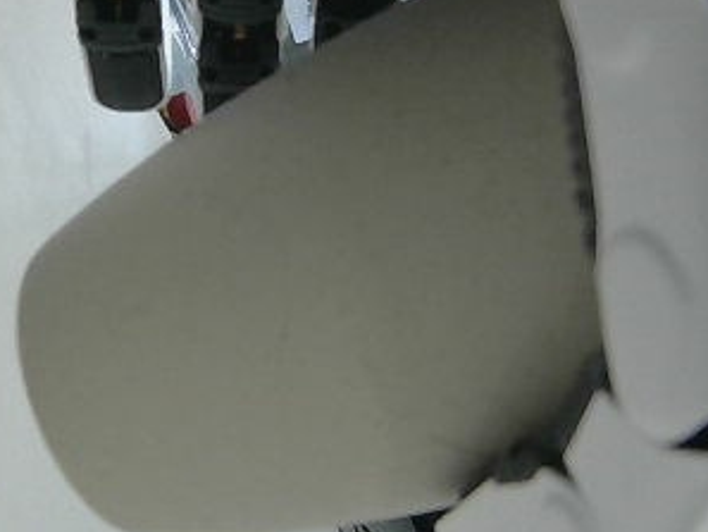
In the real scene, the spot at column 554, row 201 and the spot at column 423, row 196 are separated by 0.5 inches, point to point.
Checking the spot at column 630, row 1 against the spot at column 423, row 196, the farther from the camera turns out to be the spot at column 423, row 196.
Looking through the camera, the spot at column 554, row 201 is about 4.3 inches away.
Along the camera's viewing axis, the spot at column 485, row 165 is 4.4 inches out.
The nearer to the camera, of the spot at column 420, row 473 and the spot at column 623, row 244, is the spot at column 623, row 244.
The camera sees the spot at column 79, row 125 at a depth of 16.6 inches.
